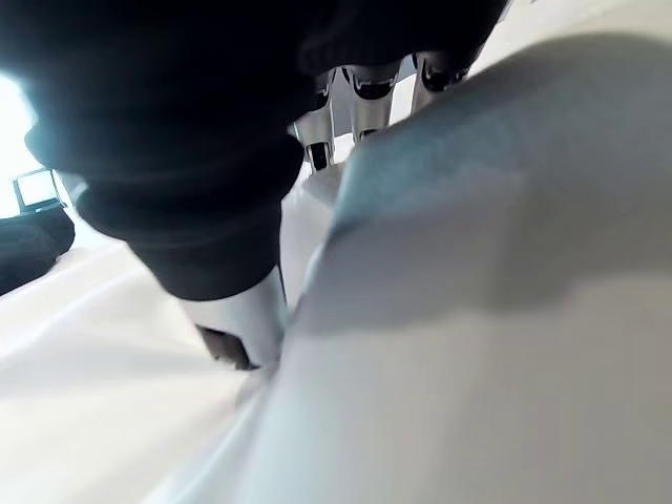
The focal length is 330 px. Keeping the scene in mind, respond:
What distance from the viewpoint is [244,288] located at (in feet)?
0.238

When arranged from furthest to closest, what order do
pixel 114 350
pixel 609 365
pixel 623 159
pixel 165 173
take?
pixel 114 350 → pixel 623 159 → pixel 609 365 → pixel 165 173

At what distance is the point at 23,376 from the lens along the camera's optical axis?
0.150 metres

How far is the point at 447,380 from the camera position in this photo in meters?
0.077

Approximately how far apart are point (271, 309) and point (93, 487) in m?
0.076

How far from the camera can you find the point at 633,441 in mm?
58

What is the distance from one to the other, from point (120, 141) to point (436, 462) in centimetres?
7.8

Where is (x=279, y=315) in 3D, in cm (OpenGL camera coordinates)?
(-1.1, -1.3, -9.0)

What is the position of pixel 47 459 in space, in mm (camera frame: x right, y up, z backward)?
(-92, -65, -112)

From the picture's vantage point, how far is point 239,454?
0.077 metres

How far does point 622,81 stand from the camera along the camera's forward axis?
10.6 centimetres

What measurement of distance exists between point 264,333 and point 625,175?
0.111 metres

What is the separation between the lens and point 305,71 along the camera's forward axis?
0.057m

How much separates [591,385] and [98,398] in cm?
15.6

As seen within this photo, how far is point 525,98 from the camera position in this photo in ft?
0.374

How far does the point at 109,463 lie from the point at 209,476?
0.045 m

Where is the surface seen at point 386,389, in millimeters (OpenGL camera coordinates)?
(16, -29, -80)

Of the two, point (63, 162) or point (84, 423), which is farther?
point (84, 423)

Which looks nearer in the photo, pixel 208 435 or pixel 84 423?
pixel 208 435

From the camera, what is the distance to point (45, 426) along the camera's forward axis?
0.125 m

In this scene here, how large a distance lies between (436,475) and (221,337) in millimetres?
55

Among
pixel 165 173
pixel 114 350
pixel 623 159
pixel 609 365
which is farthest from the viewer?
pixel 114 350
